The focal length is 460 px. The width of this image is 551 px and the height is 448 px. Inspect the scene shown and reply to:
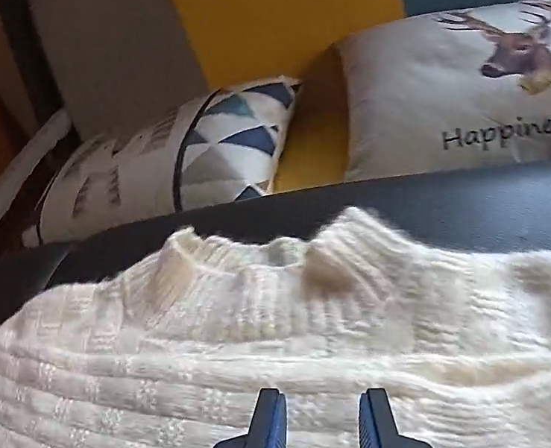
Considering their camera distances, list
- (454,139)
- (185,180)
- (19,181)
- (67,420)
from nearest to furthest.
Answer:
1. (67,420)
2. (454,139)
3. (185,180)
4. (19,181)

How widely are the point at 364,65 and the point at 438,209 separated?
16.75 inches

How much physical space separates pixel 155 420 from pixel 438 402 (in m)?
0.129

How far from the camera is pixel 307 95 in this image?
0.788 m

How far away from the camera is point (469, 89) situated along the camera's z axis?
1.656ft

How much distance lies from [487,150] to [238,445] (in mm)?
500

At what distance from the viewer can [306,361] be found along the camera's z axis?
19.4cm

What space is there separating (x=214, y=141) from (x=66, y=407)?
19.05 inches

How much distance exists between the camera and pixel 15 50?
3.222 ft

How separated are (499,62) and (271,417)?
54.1cm

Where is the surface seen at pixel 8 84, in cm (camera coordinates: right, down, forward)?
(-90.7, -49.3, 132.0)

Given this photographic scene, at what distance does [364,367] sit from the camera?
18.0cm

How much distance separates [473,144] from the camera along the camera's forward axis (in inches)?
19.77

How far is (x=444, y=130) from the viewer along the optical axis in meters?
0.514

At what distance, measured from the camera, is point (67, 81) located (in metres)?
0.939

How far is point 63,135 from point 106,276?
762 mm

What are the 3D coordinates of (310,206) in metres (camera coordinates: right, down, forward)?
(0.023, -0.012, 0.309)

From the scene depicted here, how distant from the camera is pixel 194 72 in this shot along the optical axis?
33.19 inches

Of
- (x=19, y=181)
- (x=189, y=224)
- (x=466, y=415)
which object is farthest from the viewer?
(x=19, y=181)

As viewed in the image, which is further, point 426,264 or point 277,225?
point 277,225

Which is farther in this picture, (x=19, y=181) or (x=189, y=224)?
(x=19, y=181)

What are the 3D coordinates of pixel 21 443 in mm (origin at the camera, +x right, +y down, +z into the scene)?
(-154, 123, 218)

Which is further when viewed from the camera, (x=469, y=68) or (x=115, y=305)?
(x=469, y=68)
